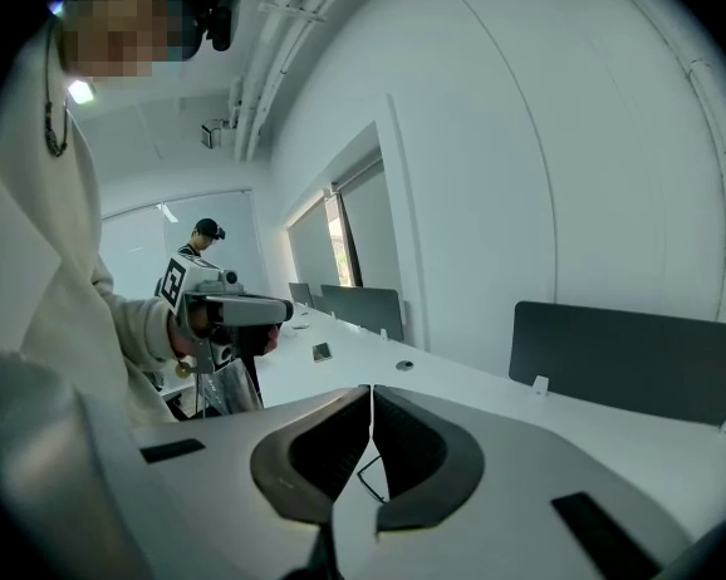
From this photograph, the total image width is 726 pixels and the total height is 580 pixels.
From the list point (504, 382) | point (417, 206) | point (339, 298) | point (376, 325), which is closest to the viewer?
point (504, 382)

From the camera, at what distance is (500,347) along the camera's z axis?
534 mm

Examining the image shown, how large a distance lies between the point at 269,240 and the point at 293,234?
0.363 metres

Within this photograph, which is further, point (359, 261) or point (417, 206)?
point (359, 261)

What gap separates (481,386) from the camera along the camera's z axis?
0.457 metres

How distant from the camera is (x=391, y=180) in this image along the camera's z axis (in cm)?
71.6

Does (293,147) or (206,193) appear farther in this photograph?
(206,193)

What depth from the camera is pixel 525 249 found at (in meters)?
0.424

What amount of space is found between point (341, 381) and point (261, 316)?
53.0cm

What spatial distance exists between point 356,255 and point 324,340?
2.356ft

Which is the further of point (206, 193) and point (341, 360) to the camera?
point (206, 193)

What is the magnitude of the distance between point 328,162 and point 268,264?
1.724m

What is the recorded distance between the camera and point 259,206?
223.2cm

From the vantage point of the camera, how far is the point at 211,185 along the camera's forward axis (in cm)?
182.2

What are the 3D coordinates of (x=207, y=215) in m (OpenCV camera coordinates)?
(-1.896, -0.911, 1.872)

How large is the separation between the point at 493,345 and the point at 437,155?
0.697 metres

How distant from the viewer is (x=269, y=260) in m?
2.373

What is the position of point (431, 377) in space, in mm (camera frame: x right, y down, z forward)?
(221, 284, 558)

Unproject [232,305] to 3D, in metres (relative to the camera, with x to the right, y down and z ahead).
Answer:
(-0.146, 0.017, 0.189)

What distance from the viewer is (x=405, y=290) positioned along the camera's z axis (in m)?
0.801

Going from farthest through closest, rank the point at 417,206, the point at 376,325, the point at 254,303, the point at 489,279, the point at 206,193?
the point at 206,193 → the point at 376,325 → the point at 417,206 → the point at 489,279 → the point at 254,303

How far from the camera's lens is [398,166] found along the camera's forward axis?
2.195ft

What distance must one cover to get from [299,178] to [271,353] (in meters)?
1.404
